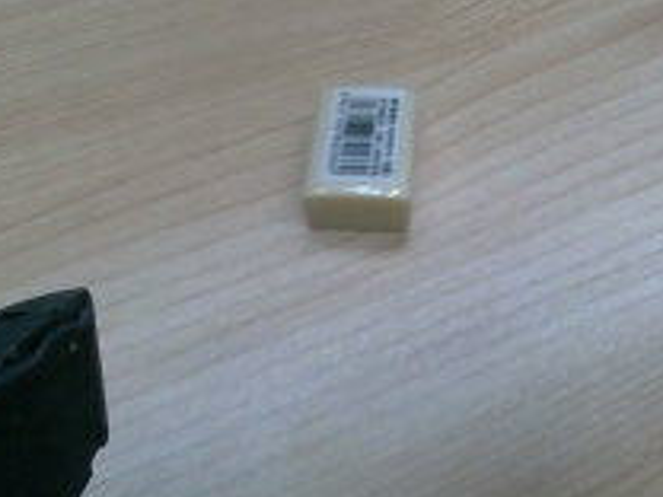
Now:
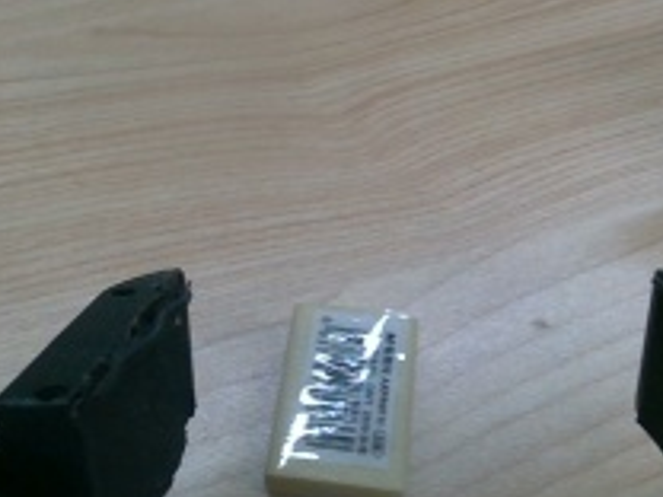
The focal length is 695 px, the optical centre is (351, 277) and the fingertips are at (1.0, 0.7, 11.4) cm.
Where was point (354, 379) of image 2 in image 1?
[367, 129]
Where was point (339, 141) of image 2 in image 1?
out of view
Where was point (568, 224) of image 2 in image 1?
[550, 28]
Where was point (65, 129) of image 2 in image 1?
[130, 3]
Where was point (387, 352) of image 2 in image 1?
[392, 110]
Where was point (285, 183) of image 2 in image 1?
[310, 22]
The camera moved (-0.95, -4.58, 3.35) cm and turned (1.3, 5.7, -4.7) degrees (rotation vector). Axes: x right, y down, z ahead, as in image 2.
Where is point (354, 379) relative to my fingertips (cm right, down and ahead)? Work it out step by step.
In image 1: (367, 129)
Lens distortion: small
With the camera's turn undone = (367, 129) rotated by (-1.3, -5.7, 4.7) degrees = (309, 144)
Disparity in y = 144 - 379 = -235 px
Pixels from centre = 144 - 277 = -133 px
Depth = (focal length × move down - pixels from centre × move ahead) / disparity = (695 × (-4.58) - (-133) × 3.35) / (-235) = (-3183.1 - (-445.55)) / (-235) = -2737.55 / (-235) = 11.6 cm
Right of the camera = (x - centre x) × depth / focal length = (354 - 351) × 11.6 / 695 = 0.1 cm
Down from the camera = (y - centre y) × depth / focal length = (379 - 277) × 11.6 / 695 = 1.7 cm
Offset = (right, down, depth) - fingertips = (0.1, 1.7, 11.6) - (1.0, 0.7, 11.4) = (-0.9, 1.0, 0.2) cm
If I closed now, would that point be between the fingertips? yes
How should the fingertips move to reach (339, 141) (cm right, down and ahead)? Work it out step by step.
In image 1: out of view, so can't triangulate
Estimated depth ≈ 16.3 cm
Right of the camera = (x - centre x) × depth / focal length = (339 - 351) × 16.3 / 695 = -0.3 cm
Down from the camera = (y - centre y) × depth / focal length = (141 - 277) × 16.3 / 695 = -3.2 cm
Offset = (right, down, depth) - fingertips = (-0.3, -3.2, 16.3) - (1.0, 0.7, 11.4) = (-1.3, -3.9, 4.9) cm
If I closed now, would that point be between the fingertips? no
